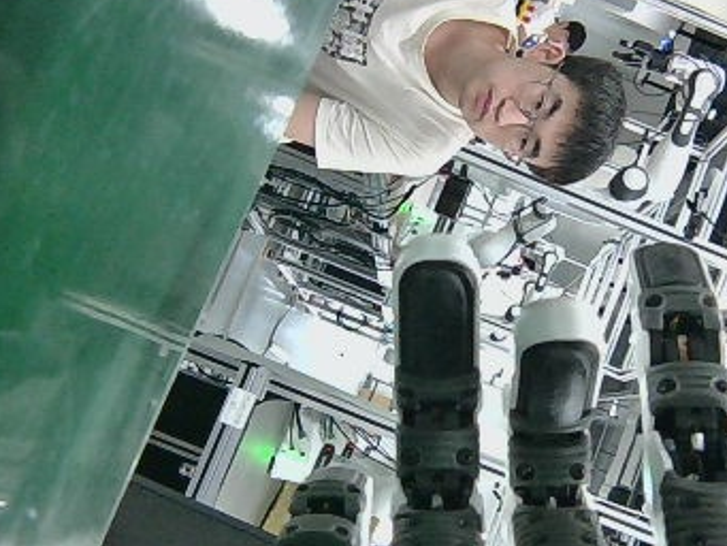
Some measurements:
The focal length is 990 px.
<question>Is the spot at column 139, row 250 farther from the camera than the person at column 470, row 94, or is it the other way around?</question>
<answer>person at column 470, row 94</answer>
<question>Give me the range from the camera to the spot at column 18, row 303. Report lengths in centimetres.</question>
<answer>12.7</answer>
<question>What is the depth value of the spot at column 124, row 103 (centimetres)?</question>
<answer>13.3</answer>
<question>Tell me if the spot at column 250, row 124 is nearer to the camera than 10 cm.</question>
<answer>no</answer>
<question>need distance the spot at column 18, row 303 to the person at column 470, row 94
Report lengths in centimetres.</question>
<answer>144.7</answer>
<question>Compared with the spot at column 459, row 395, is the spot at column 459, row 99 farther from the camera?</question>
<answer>yes</answer>
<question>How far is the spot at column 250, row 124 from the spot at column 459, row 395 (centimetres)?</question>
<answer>6.8</answer>
